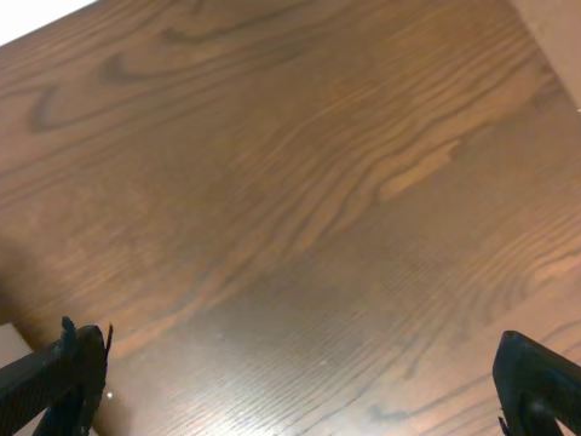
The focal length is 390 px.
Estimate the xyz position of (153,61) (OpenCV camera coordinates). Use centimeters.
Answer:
(-15.0, -17.1, 43.0)

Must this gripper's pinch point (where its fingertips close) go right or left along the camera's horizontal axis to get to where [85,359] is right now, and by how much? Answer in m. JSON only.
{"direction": "left", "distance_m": 0.047}

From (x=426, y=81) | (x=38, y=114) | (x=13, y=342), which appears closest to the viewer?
(x=13, y=342)

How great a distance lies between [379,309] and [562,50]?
0.392 meters

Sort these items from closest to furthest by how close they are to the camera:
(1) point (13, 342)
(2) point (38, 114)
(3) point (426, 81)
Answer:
(1) point (13, 342)
(2) point (38, 114)
(3) point (426, 81)

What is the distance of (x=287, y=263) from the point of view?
425mm

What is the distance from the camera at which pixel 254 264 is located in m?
0.422

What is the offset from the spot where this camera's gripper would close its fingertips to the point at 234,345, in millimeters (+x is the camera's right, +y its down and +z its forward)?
(-61, 100, 319)

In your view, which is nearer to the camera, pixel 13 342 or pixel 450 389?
pixel 13 342

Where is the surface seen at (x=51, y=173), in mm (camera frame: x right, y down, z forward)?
(-249, -46, 412)

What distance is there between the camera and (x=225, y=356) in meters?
0.412

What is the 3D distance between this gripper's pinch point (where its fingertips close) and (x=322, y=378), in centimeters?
35.3

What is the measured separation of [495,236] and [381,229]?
0.445ft

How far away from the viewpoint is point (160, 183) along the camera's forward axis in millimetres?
421

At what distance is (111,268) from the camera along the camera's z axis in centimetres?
41.0

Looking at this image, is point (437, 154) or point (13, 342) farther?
point (437, 154)

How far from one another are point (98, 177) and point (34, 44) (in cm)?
16.0

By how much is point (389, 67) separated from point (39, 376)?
46.0cm

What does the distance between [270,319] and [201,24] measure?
333mm

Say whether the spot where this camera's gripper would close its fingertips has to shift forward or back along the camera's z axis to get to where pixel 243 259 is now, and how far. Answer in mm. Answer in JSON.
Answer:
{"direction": "forward", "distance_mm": 327}

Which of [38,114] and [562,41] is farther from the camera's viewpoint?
[562,41]

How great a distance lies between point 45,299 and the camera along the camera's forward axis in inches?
15.85

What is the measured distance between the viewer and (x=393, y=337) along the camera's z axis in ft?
1.402

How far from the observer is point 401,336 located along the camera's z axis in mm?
428

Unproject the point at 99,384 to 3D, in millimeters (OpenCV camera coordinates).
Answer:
(-46, 40, 96)

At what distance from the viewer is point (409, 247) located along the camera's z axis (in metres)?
0.437

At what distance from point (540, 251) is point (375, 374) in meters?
0.240
